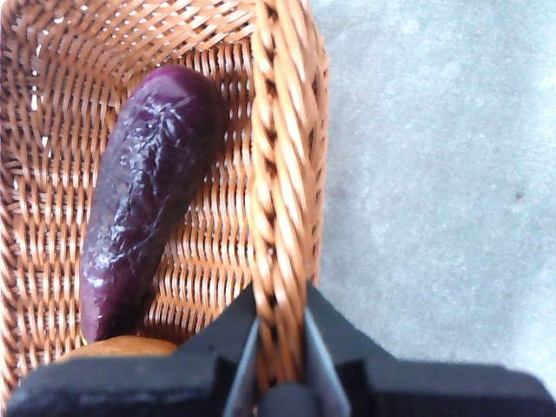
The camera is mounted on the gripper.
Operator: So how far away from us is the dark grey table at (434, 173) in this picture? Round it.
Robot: around 23 centimetres
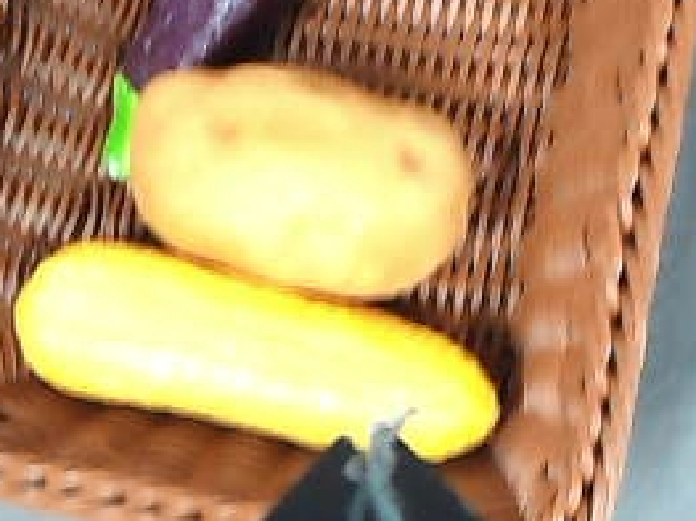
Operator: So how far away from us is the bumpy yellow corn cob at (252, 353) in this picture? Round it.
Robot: around 31 centimetres
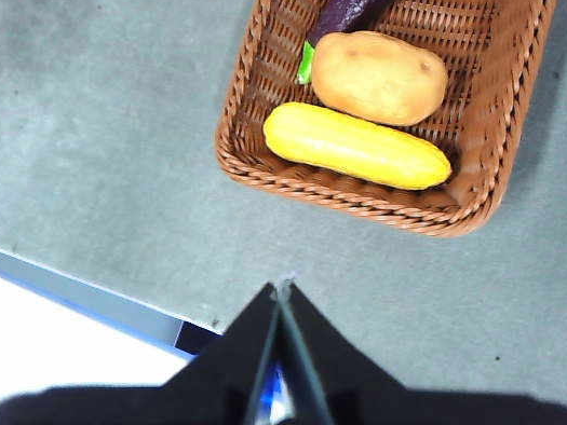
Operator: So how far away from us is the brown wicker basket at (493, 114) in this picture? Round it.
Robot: around 30 centimetres
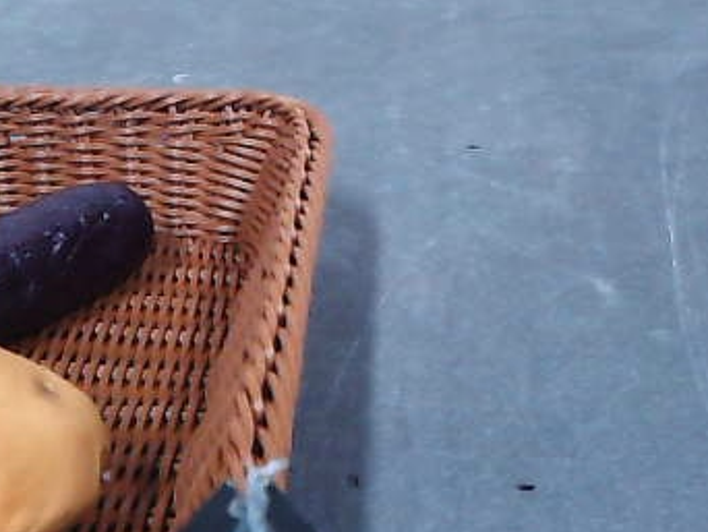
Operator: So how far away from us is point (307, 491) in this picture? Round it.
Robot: around 29 centimetres
